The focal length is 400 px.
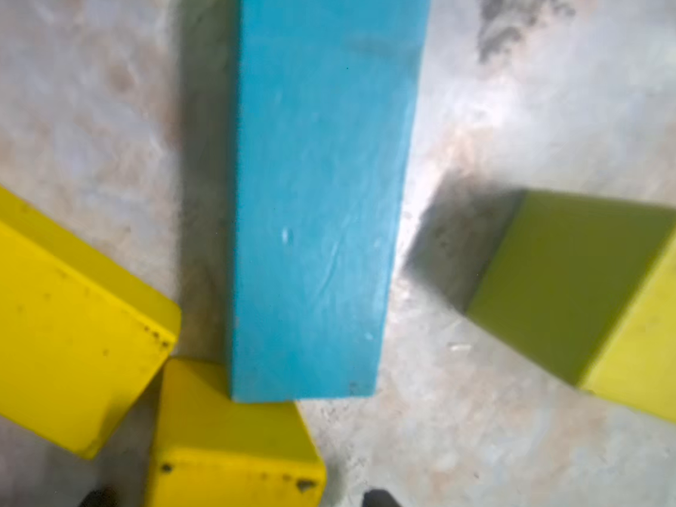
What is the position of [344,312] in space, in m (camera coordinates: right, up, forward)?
(0.000, -0.010, 0.074)

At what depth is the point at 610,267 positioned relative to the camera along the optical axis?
0.078 metres

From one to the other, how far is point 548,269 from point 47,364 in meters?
0.092

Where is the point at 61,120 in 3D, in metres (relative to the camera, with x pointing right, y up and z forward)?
(-0.048, 0.022, 0.062)

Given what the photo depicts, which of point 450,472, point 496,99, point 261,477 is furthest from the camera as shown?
point 450,472

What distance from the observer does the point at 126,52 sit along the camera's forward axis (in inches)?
2.52

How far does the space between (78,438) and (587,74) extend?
11.9 cm

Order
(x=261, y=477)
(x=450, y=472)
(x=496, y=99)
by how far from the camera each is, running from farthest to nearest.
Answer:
(x=450, y=472), (x=496, y=99), (x=261, y=477)

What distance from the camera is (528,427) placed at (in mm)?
118

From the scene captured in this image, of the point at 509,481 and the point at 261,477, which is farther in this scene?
the point at 509,481

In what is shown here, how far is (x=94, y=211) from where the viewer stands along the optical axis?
6.8 centimetres

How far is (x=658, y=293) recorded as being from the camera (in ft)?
0.247

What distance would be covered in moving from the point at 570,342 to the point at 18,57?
0.341 ft

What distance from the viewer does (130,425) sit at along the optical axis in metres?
0.080

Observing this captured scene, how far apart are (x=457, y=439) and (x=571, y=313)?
48 mm

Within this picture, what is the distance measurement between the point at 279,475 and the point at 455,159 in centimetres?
6.7

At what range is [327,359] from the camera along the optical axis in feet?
0.249

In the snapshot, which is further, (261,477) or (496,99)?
(496,99)

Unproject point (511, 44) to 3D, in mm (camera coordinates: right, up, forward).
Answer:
(31, 37, 89)

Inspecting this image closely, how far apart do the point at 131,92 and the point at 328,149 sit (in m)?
0.036

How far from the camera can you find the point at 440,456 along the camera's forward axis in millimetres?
112

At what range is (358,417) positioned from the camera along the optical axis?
0.329 feet

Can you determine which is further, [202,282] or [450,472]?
[450,472]
